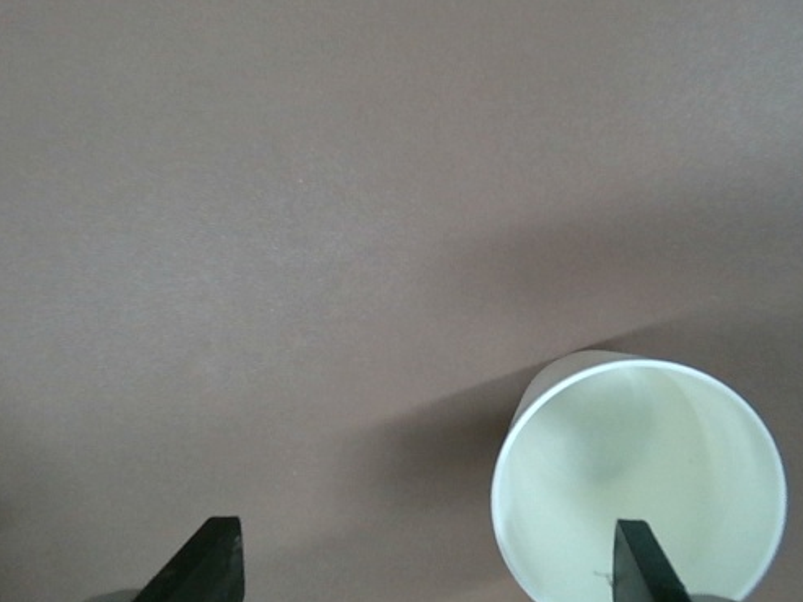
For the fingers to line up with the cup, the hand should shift 3 inches right.
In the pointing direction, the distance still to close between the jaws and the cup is 3 inches.
